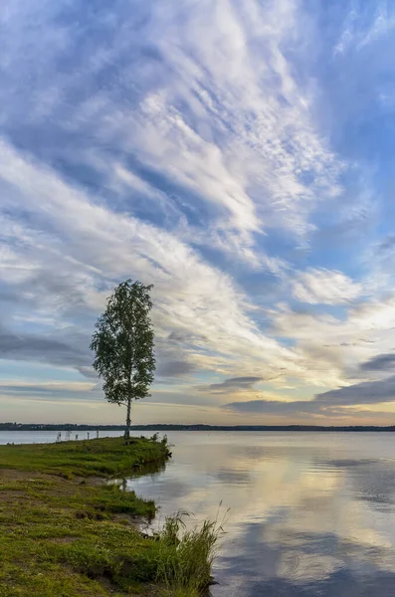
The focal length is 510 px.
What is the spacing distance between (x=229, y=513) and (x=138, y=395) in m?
39.2

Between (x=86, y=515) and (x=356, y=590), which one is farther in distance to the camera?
(x=86, y=515)

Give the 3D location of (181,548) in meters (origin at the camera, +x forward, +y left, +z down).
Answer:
(16.62, 0.52, 8.18)

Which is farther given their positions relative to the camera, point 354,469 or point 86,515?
point 354,469

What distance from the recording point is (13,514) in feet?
67.7

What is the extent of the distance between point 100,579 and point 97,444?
53.9 meters

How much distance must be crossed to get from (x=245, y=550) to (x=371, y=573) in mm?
5381

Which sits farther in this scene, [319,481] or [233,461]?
[233,461]

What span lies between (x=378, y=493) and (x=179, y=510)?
819 inches

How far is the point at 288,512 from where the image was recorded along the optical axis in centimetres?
3244

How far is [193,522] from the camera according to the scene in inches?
1085

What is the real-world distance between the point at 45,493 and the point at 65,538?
38.1 ft

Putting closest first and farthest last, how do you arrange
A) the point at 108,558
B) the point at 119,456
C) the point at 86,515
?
the point at 108,558, the point at 86,515, the point at 119,456

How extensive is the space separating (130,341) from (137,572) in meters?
53.6

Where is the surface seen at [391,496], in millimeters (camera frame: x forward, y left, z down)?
(41375, -15781, 16064)

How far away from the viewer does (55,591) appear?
41.0 feet

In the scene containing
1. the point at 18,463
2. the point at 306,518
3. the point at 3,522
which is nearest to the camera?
the point at 3,522

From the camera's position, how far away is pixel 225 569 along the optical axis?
19.5 meters

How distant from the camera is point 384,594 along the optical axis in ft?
56.6

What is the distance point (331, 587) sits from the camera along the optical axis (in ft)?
58.9

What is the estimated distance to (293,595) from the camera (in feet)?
55.5

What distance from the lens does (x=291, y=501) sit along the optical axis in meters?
37.0

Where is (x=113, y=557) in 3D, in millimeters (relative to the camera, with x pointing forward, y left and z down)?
(16328, 2683, 8320)
